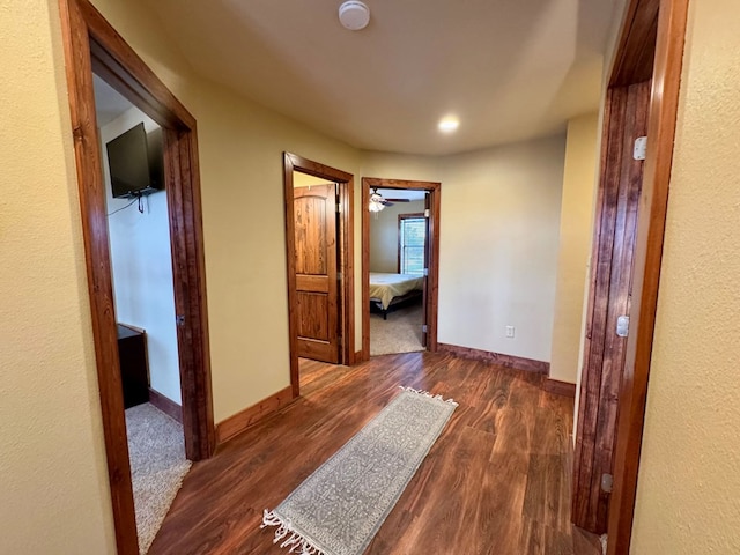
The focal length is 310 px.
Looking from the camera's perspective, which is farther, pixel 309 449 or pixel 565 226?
pixel 565 226

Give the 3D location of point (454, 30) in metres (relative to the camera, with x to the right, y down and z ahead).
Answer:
(0.40, -1.17, 1.46)

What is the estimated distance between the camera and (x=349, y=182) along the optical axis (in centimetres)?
321

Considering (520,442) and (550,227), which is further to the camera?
(550,227)

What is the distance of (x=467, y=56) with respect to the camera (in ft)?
5.47

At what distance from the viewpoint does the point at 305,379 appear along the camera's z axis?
309cm

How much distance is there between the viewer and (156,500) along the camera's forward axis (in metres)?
1.63

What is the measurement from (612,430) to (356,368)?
7.70ft

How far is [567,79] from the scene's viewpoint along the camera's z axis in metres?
1.92

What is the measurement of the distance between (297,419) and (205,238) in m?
1.50

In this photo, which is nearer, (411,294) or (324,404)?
(324,404)

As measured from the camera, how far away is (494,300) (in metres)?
3.39

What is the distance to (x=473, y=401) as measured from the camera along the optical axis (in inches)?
104

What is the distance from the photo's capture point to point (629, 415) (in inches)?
26.5

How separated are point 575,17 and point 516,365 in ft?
9.63

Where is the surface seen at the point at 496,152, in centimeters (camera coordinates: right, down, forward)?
(133, -132, 324)

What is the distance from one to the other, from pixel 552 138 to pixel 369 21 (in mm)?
2341

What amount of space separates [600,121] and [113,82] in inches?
84.5

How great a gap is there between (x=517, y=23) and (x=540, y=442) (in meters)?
2.44

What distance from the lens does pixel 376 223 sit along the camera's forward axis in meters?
8.07

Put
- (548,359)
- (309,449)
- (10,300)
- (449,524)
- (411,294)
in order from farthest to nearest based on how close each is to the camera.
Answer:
1. (411,294)
2. (548,359)
3. (309,449)
4. (449,524)
5. (10,300)

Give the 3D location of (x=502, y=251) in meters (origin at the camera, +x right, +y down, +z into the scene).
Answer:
(1.42, -0.28, 3.30)

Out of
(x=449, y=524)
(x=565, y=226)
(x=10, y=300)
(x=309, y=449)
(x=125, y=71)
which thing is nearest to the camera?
(x=10, y=300)
